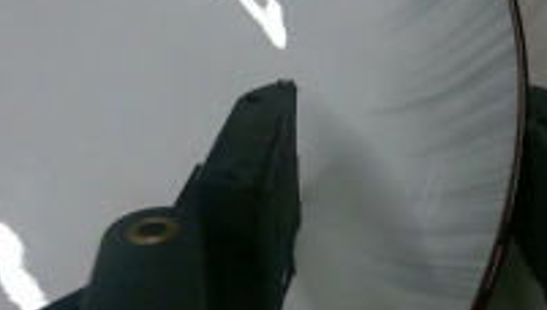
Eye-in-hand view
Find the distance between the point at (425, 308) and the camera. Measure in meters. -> The point at (425, 308) sits about 0.091 meters away.
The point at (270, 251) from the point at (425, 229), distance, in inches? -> 1.3 inches or so.
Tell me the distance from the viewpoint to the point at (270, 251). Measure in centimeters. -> About 7.7 centimeters.
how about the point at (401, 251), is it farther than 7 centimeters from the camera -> yep
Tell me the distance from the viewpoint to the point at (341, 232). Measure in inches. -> I'd estimate 4.1 inches.
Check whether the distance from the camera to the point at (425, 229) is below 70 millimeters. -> nope
